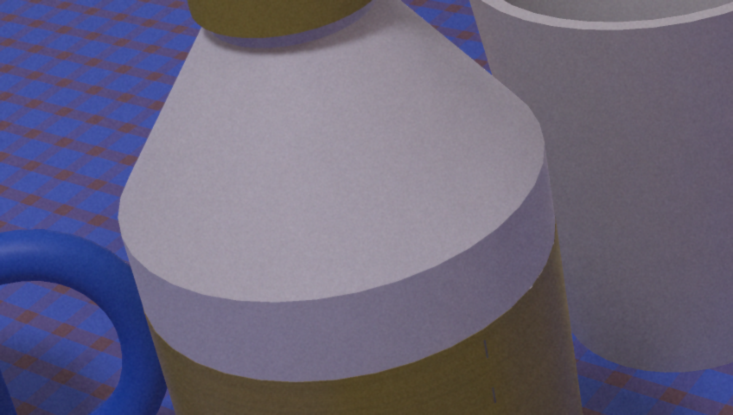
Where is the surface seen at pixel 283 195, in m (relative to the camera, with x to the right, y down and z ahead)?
(-0.012, -0.002, 0.245)

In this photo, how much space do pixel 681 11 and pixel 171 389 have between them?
16.7cm

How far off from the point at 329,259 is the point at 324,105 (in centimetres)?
2.2

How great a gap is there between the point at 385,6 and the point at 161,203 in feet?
0.14

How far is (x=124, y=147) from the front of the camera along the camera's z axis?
0.50 metres

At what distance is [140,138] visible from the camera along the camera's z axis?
0.50 metres

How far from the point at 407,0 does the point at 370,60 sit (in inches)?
11.93

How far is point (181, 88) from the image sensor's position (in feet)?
0.85

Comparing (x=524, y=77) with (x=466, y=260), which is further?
(x=524, y=77)

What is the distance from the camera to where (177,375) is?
0.27 metres

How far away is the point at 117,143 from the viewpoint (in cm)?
50.3

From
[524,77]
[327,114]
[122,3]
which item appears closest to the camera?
[327,114]

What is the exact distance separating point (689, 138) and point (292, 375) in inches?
4.55

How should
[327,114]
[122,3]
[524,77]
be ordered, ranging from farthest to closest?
1. [122,3]
2. [524,77]
3. [327,114]

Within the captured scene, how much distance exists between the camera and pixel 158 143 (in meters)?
0.26

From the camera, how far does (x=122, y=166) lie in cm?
49.1

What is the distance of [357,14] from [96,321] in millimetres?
202

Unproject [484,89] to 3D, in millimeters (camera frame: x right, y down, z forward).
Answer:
(18, -18, 263)

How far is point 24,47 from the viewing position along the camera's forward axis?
1.860ft

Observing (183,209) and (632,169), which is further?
(632,169)

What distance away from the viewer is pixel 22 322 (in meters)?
0.43

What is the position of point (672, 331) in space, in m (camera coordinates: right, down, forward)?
(0.065, 0.026, 0.368)

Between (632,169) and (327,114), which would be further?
(632,169)
